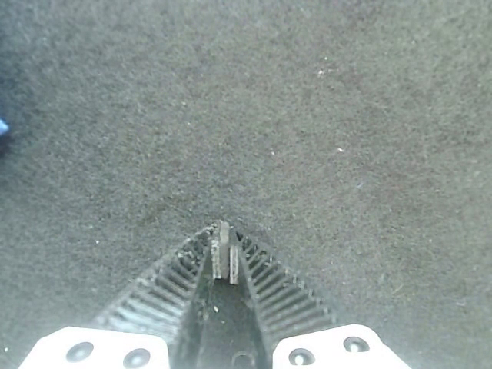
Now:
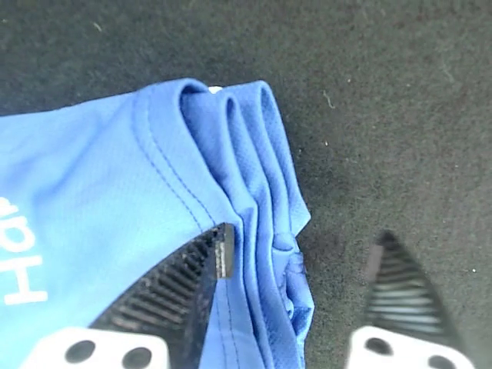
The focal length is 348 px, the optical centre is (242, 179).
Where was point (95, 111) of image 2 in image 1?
out of view
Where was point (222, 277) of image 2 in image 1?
moved
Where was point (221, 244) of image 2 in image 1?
moved
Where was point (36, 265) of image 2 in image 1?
out of view
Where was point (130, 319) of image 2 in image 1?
moved
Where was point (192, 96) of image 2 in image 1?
out of view
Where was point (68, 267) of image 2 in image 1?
out of view
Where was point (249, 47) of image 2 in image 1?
out of view
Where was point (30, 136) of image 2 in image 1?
out of view
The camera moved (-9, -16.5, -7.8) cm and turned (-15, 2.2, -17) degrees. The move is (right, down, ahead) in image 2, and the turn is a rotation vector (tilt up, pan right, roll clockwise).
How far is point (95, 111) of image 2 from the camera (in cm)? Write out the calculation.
In image 1: out of view, so can't triangulate
Depth ≈ 11.9 cm
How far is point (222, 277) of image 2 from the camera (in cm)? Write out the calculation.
In image 1: it moved, so can't triangulate
Depth ≈ 11.8 cm
